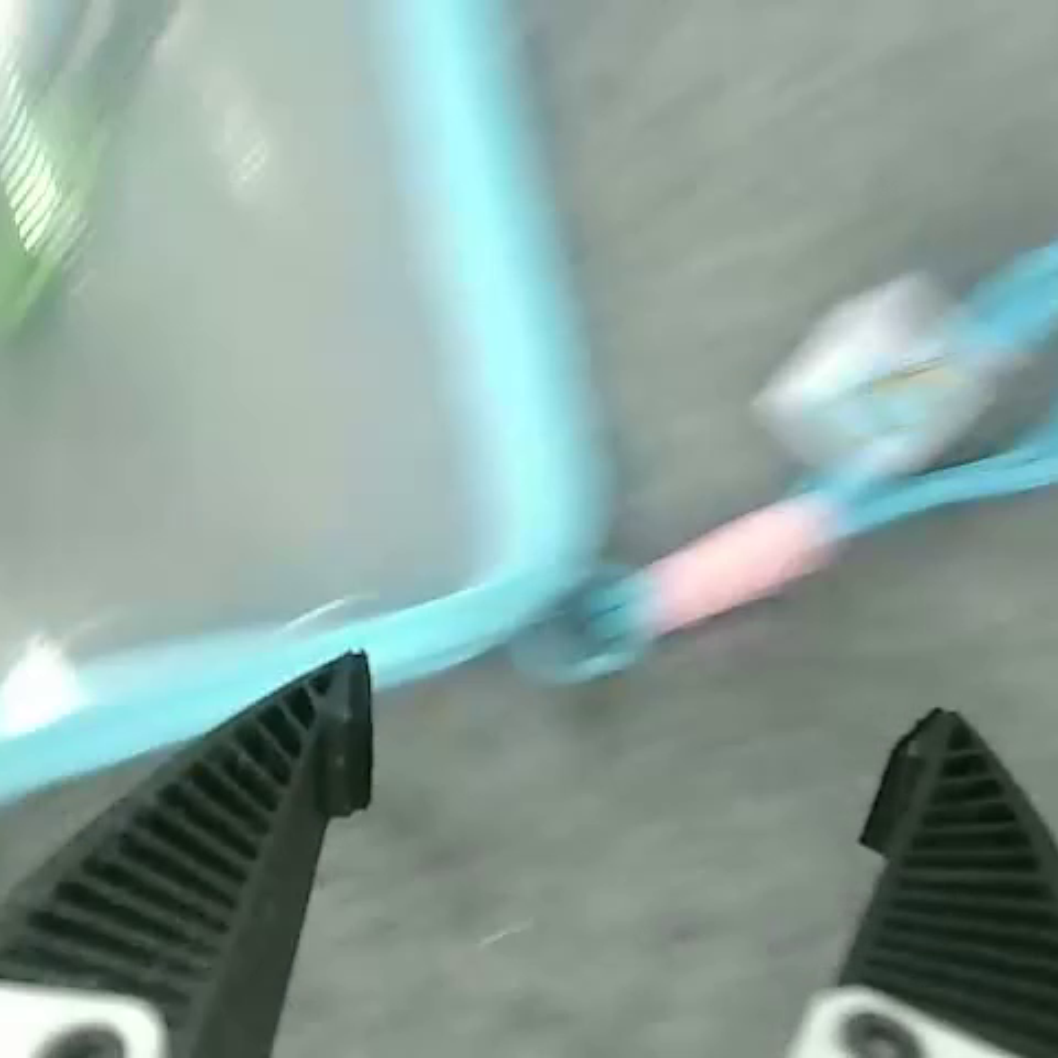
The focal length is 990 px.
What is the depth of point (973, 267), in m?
0.207
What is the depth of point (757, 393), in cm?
20.4
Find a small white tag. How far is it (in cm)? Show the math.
Pixel: (878, 391)
Opposite edges: (807, 462), (953, 315)
Size in the image = sqrt((953 - 807)^2 + (462 - 315)^2) = 207 px
Actual size ≈ 4.3 cm
Distance from the camera = focal length * actual size / size in the image = 990 * 4.3 / 207 = 20.6 cm
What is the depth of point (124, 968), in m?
0.080
